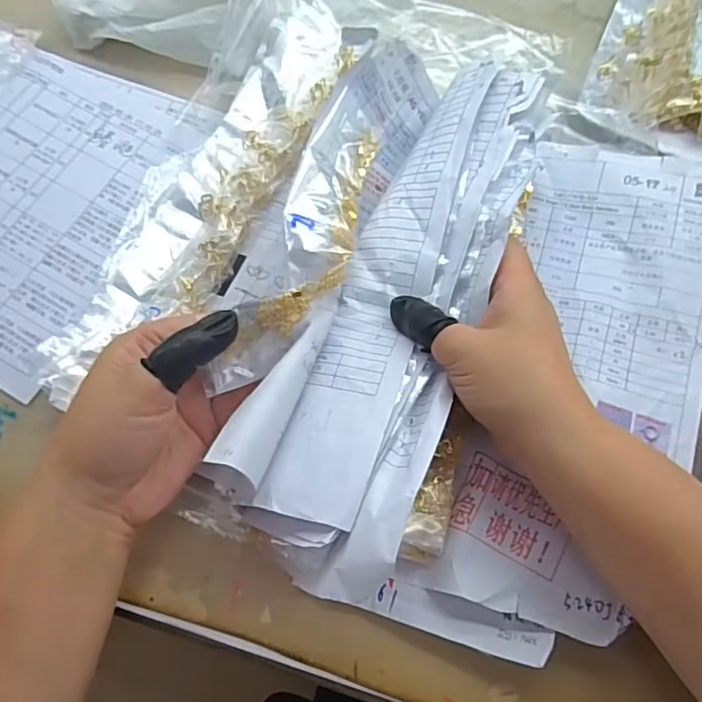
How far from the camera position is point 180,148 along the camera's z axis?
38.8 cm

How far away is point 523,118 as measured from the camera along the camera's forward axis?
320mm

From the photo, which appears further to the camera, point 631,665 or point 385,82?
point 385,82

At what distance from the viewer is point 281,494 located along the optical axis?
25.4 centimetres

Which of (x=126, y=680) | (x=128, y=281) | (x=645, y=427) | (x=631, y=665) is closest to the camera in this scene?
(x=631, y=665)

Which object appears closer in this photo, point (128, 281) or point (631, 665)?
point (631, 665)

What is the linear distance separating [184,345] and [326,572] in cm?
11.6

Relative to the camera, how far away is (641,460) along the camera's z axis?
228 mm

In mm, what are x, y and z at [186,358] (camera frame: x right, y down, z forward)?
(-70, 5, 239)

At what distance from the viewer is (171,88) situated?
41.8 cm

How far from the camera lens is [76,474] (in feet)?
0.75

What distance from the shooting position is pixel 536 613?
0.859ft

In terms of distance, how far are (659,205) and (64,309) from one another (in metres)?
0.37

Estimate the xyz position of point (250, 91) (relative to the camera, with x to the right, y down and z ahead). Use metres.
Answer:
(-0.066, -0.169, 0.390)

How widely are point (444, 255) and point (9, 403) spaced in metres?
0.26

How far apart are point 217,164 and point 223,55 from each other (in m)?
0.07

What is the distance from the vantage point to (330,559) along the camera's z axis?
0.24 metres

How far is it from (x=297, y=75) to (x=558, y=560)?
0.34 meters

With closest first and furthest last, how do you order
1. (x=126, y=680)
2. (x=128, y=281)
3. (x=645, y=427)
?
(x=645, y=427), (x=128, y=281), (x=126, y=680)

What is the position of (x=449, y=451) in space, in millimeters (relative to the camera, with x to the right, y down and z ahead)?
(53, 56, 292)

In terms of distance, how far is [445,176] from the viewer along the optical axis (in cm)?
31.2

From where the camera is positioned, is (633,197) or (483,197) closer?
(483,197)

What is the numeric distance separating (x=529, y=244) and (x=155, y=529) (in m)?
0.28
